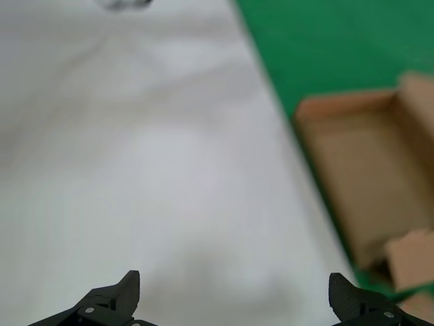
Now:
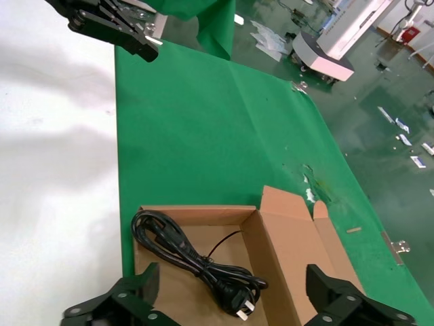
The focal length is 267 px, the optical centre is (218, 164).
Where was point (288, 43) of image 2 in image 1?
out of view
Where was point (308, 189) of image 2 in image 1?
out of view
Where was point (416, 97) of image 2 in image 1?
out of view
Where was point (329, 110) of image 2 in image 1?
out of view
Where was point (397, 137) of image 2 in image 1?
out of view
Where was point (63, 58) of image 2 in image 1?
[198, 15]
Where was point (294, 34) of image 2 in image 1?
out of view
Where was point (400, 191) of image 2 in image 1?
out of view
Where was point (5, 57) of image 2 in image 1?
[164, 24]
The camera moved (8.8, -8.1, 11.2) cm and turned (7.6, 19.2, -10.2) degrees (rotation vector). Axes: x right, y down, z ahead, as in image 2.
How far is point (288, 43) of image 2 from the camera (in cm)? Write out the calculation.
Match in image 1: out of view, so can't triangulate
Depth by eye: about 344.2 cm
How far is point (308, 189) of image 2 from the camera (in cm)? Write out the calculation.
Match in image 1: out of view, so can't triangulate
Depth by eye: about 57.2 cm
